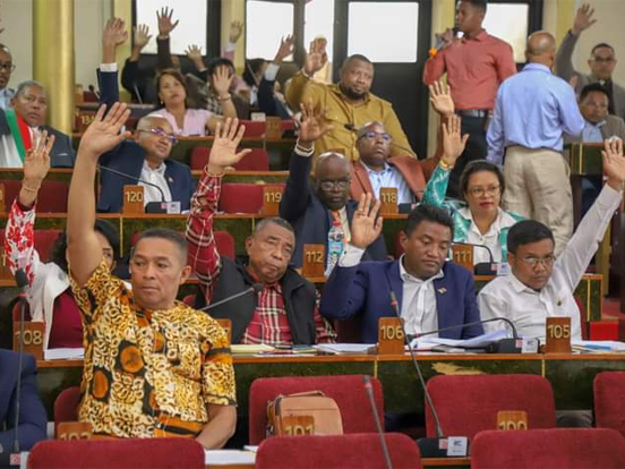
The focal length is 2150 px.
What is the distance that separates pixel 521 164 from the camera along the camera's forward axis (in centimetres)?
1033

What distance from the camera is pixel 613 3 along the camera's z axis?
18.3 m

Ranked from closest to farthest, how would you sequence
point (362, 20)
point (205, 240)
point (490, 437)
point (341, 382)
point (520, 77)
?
point (490, 437)
point (341, 382)
point (205, 240)
point (520, 77)
point (362, 20)

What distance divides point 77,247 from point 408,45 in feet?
43.7

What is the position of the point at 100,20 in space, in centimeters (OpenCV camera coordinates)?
(-174, -175, 1768)

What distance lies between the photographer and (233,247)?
8.56 meters

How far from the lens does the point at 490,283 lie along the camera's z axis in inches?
286

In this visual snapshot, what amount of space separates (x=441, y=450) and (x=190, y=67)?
12.7 m

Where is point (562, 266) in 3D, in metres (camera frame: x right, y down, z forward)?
(0.86, 0.11, 7.39)

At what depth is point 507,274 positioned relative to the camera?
7751 mm

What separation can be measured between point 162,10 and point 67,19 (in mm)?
3096

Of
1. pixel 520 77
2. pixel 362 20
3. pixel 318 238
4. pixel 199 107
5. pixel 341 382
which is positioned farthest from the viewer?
pixel 362 20

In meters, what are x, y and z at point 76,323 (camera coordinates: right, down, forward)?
(-0.74, 0.28, 6.75)

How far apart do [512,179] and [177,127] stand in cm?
231

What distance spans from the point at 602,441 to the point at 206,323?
1213mm

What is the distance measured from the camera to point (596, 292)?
799 cm

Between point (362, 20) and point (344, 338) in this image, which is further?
point (362, 20)

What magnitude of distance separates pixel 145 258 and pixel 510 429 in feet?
3.59

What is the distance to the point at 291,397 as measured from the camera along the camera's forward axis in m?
5.29

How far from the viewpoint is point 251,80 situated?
54.5 feet

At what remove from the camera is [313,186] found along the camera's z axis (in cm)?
898

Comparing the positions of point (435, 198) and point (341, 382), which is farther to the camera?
point (435, 198)

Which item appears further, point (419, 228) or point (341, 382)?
point (419, 228)
